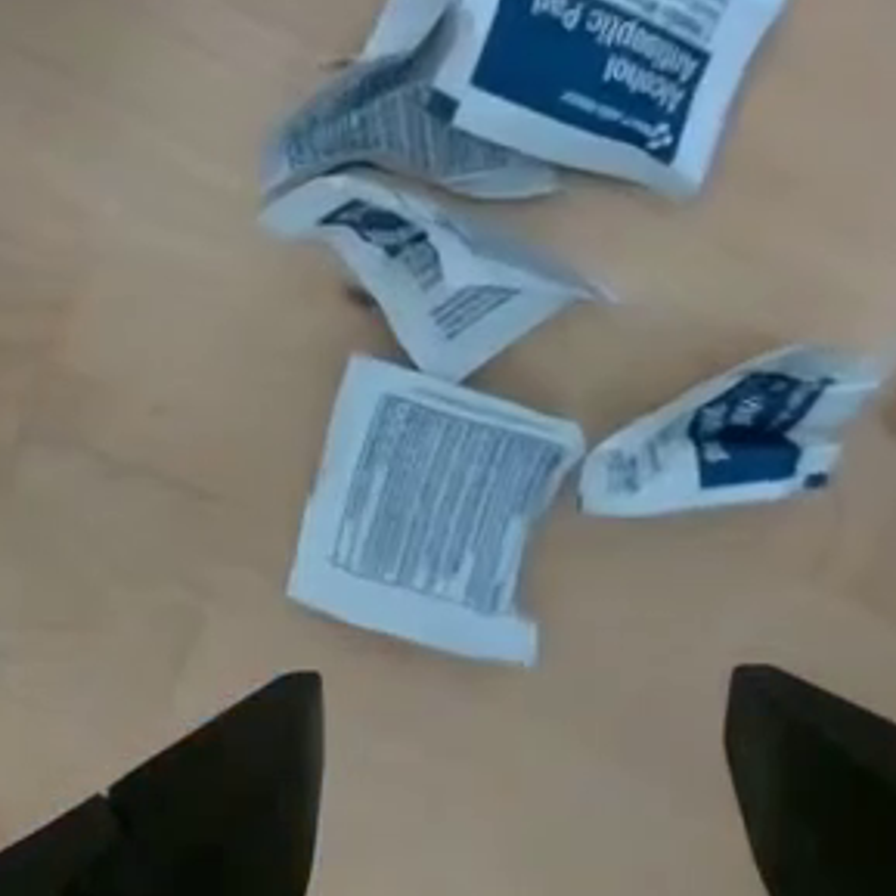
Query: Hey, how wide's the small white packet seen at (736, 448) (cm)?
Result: Around 2.3 cm, I'd say.
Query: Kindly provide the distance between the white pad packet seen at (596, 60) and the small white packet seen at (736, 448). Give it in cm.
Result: Around 6.9 cm, point to point.
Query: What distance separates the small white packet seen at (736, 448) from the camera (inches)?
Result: The camera is 7.0 in from the small white packet seen at (736, 448).
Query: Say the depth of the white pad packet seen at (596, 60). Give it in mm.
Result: Maybe 156 mm.
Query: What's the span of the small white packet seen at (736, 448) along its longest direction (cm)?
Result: Somewhere around 5.3 cm.
